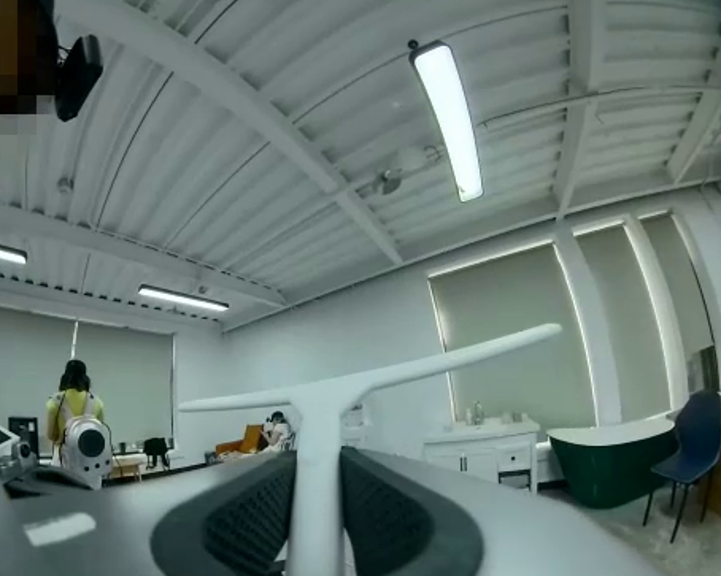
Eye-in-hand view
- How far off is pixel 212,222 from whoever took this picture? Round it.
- 7 ft.
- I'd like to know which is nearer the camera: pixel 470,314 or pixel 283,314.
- Pixel 470,314.
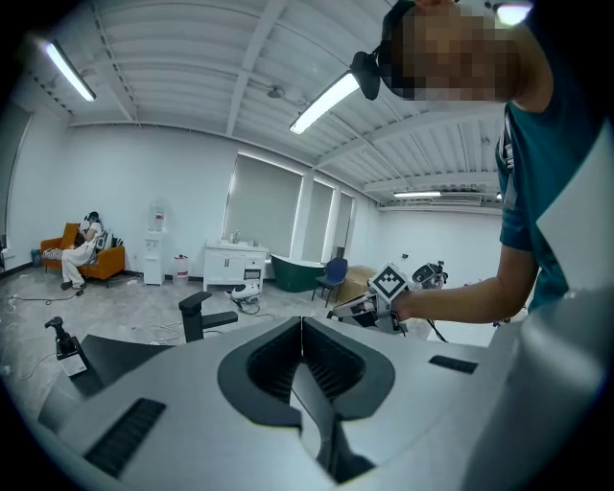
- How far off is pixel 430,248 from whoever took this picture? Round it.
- 12 ft.
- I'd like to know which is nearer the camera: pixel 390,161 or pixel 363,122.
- Pixel 363,122.
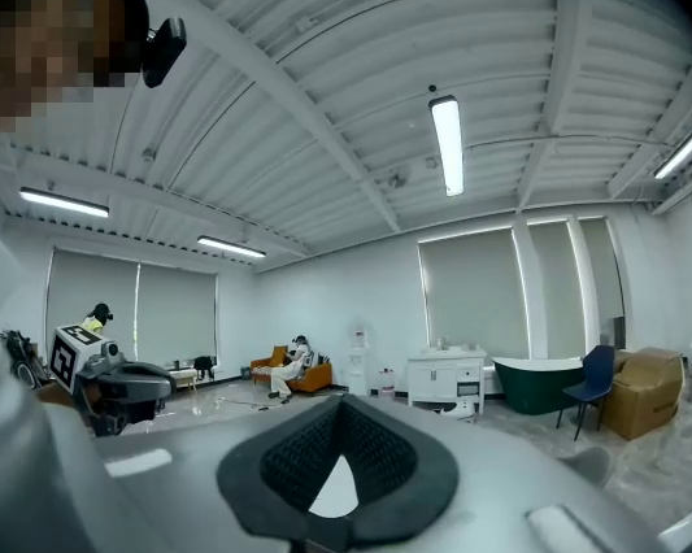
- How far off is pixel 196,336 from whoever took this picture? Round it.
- 12 ft.
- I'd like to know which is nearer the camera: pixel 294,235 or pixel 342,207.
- Pixel 342,207.
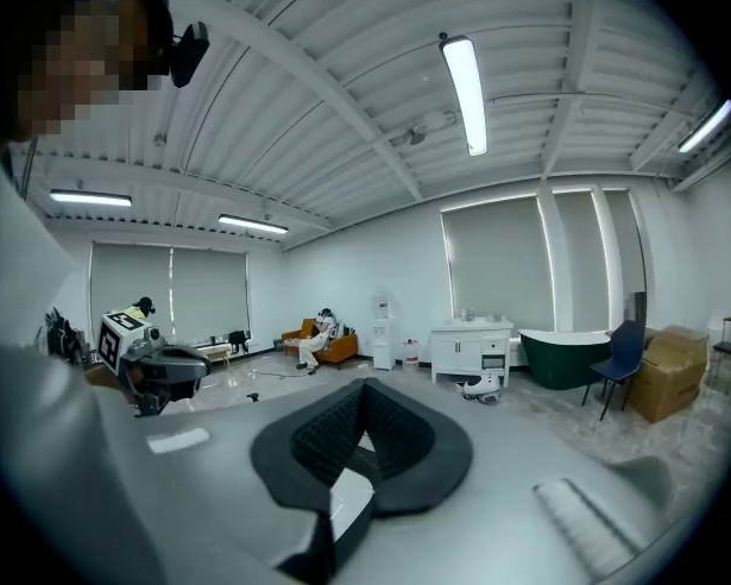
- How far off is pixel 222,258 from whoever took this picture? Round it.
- 12 ft.
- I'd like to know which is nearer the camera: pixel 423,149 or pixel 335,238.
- Pixel 423,149.
